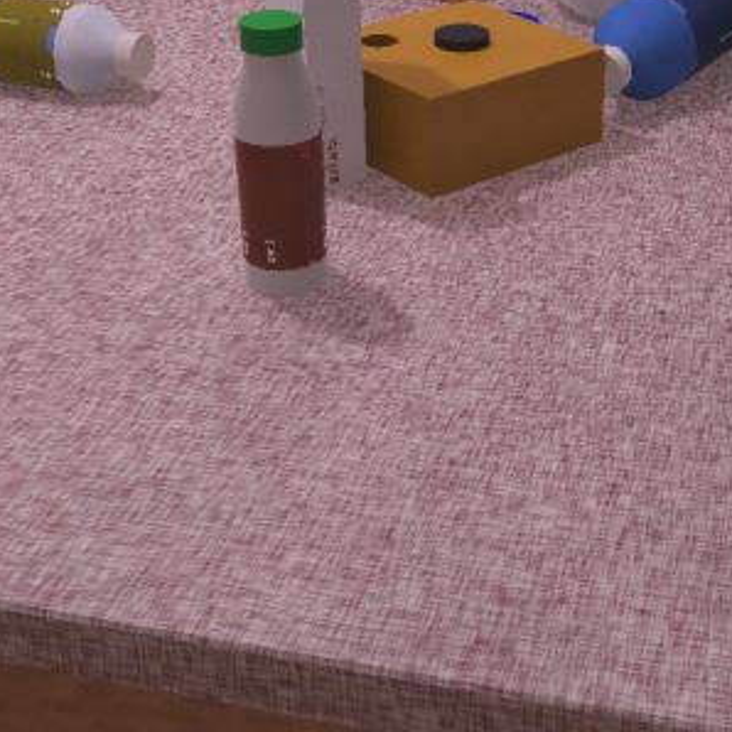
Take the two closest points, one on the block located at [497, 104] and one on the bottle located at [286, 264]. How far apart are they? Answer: ~9.8 cm
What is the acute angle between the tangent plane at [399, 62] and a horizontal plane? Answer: ~0°
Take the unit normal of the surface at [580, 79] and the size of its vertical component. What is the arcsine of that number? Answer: ~0°
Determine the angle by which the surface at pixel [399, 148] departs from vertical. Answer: ~0°
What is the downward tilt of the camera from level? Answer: ~31°
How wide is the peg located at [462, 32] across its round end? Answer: ~3.4 cm
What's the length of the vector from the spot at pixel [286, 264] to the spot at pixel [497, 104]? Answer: ~18.5 cm
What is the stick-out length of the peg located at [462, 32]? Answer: ~0.7 cm
